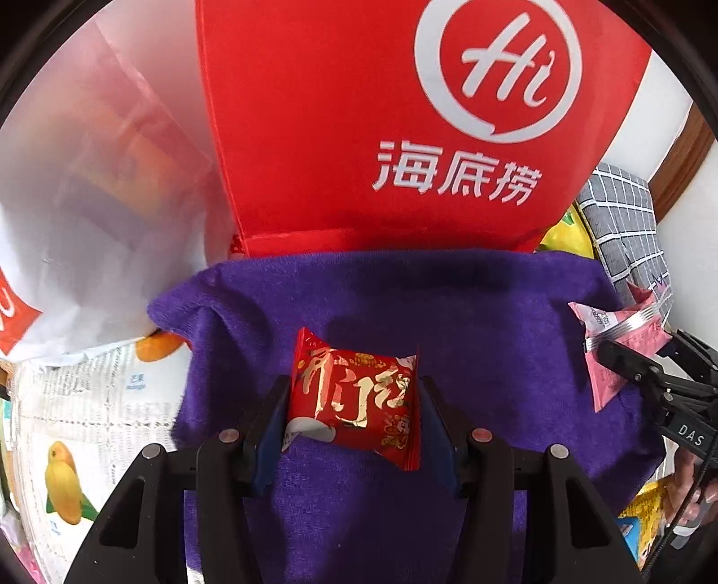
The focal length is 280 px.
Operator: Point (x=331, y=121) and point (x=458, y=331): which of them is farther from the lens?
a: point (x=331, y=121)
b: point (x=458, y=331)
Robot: b
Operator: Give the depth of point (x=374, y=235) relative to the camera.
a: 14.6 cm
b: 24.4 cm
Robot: a
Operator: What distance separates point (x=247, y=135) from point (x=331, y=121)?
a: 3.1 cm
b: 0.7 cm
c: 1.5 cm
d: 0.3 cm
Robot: a
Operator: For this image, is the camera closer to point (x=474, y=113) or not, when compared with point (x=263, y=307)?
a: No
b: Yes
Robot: b
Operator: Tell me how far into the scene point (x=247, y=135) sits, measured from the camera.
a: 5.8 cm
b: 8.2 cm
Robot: b
